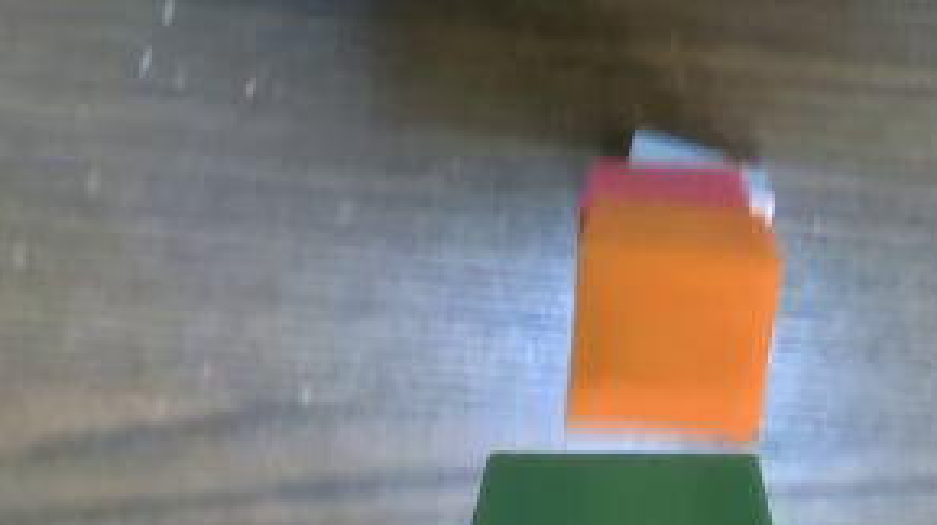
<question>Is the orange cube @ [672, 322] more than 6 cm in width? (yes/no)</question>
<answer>No.</answer>
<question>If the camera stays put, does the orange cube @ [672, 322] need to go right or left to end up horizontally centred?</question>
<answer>Left.</answer>
